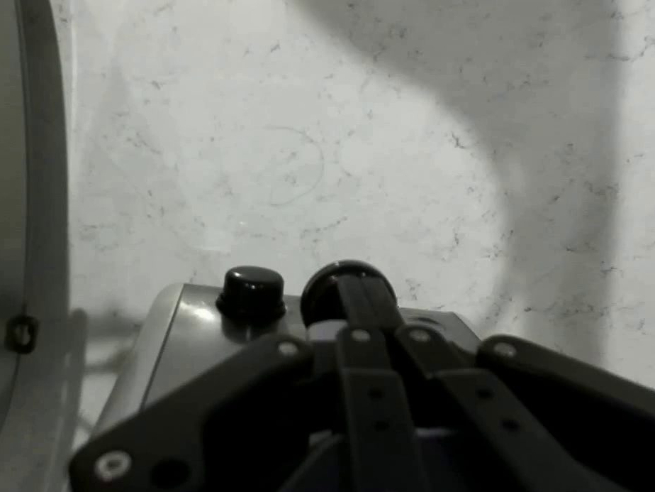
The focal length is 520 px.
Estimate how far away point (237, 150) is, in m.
0.251
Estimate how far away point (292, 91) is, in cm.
24.4
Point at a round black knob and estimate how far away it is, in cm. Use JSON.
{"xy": [251, 304], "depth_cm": 21.0}
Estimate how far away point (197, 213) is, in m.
0.259
